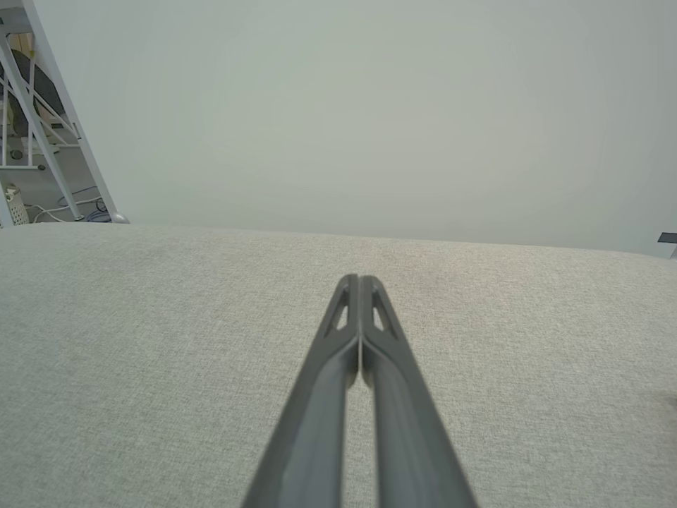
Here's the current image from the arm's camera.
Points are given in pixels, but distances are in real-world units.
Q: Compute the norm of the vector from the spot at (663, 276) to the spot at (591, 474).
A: The distance is about 30.2 centimetres.
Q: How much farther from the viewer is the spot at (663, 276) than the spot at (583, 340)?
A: by 8.8 centimetres
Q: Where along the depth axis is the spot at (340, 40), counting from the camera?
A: About 52.8 centimetres from the camera.
